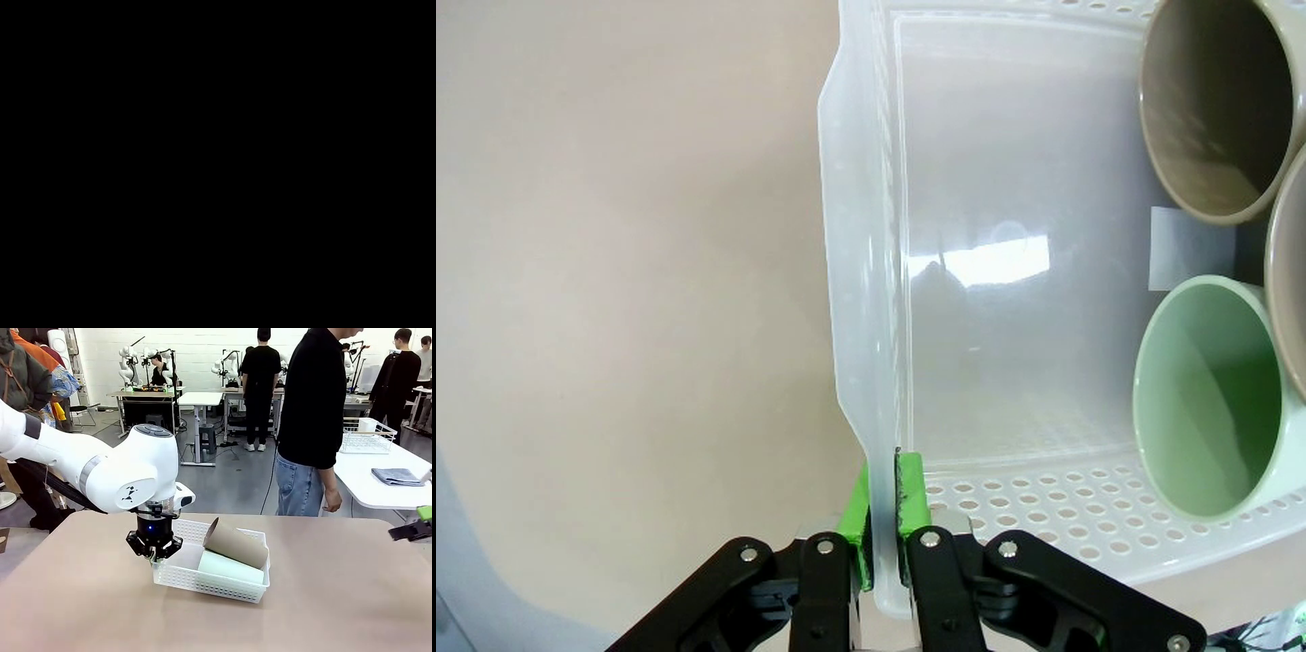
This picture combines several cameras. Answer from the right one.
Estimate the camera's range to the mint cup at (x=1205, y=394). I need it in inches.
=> 6.5 in
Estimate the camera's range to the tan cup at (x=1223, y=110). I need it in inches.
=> 5.8 in
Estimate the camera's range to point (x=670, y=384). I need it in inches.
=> 9.1 in
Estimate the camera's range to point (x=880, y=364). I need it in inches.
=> 4.4 in
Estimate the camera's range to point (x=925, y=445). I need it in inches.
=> 8.8 in
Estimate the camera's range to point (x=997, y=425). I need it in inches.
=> 8.7 in
